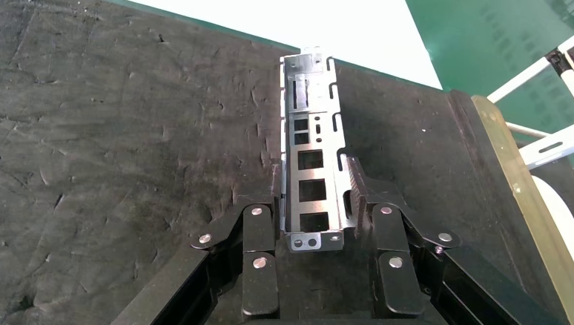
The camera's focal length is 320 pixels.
Q: How far is the rough black container at pixel (129,135) away from point (415,300)?
[A] 5.5in
[B] 3.2in
A: [A]
Q: In this picture, how far from the camera is the rough black container at pixel (129,135)?
[A] 6.1in
[B] 4.0in
A: [A]
Q: What's the camera's distance to point (415,300)?
[A] 3.1in
[B] 5.8in
A: [A]
Q: how far away is point (311,312) from the camera in this shot
[A] 1.7in
[B] 3.1in
[C] 11.1in
[D] 5.9in
A: [D]
Q: Which is nearer to us in this shot, point (537,156) or point (212,154)?
[A] point (212,154)
[B] point (537,156)
A: [A]
Q: Of point (134,31) and point (167,189), which one is farther from the camera?
[A] point (134,31)
[B] point (167,189)
A: [A]
Q: How far from point (134,31) is point (311,312)?
[A] 12.9in
[B] 3.8in
[C] 23.7in
[D] 7.0in
A: [D]
